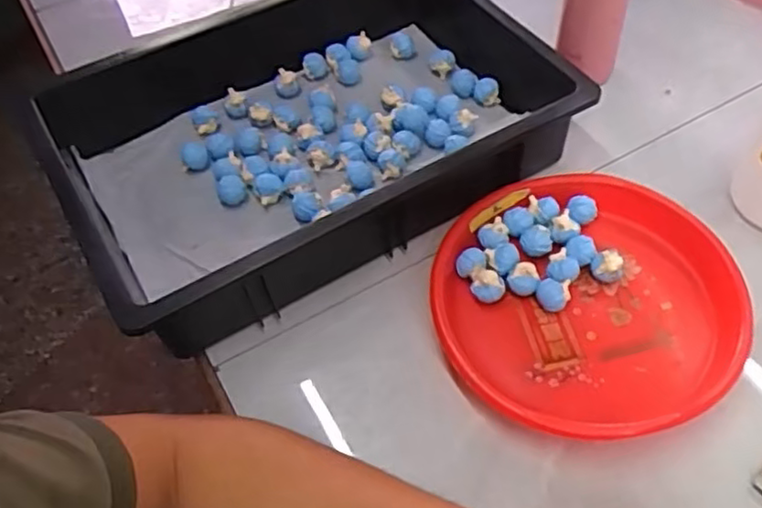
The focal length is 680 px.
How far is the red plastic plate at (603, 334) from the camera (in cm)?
56.5
